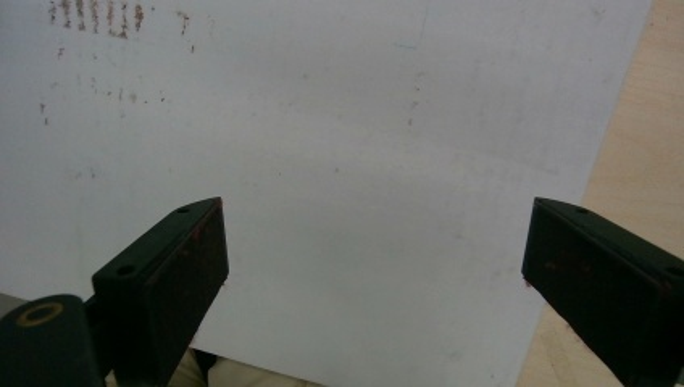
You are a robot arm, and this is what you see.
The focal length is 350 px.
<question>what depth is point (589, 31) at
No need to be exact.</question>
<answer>About 8 in</answer>
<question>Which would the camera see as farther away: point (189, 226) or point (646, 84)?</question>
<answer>Point (646, 84)</answer>
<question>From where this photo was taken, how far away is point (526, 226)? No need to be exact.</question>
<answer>About 9 in</answer>
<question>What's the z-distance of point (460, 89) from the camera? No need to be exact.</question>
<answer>About 9 in</answer>
